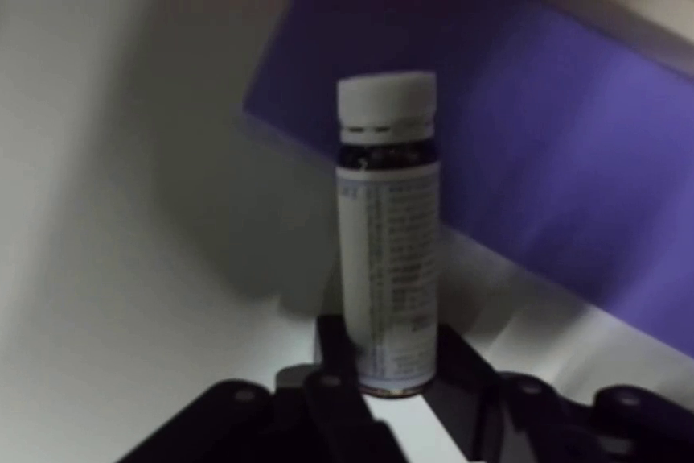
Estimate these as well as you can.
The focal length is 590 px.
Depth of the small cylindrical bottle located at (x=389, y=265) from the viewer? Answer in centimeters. Approximately 14.0 cm.
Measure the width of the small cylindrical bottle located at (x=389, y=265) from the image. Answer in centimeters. Maybe 2.4 cm.
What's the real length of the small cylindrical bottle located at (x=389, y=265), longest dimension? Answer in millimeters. Somewhere around 78 mm.
